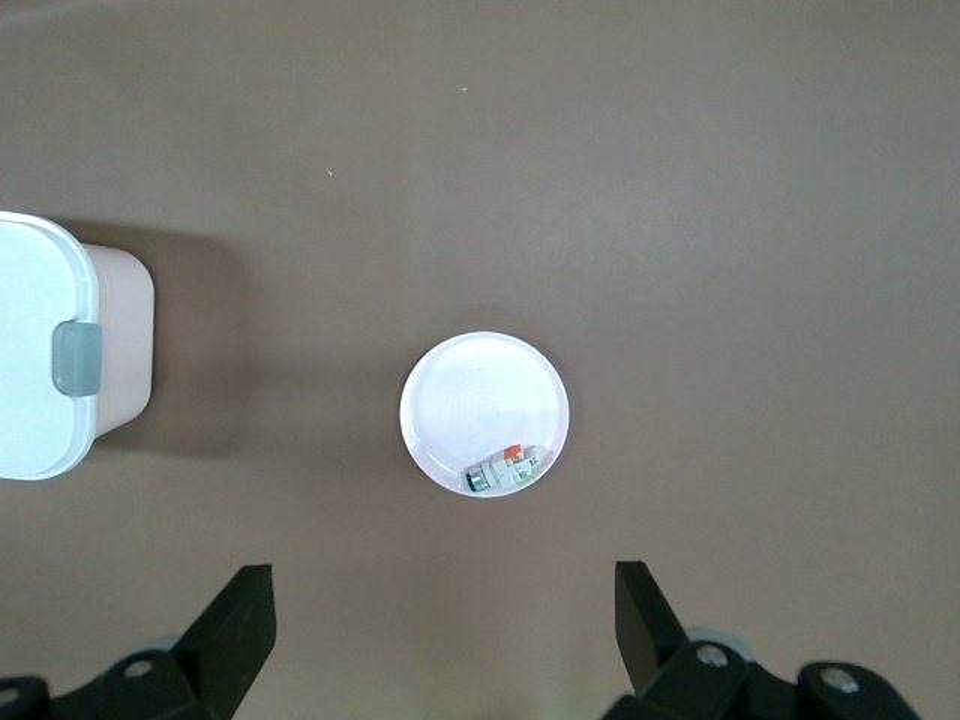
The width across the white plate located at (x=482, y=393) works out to 18.2 cm.
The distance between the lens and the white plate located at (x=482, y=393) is 64.0 cm.
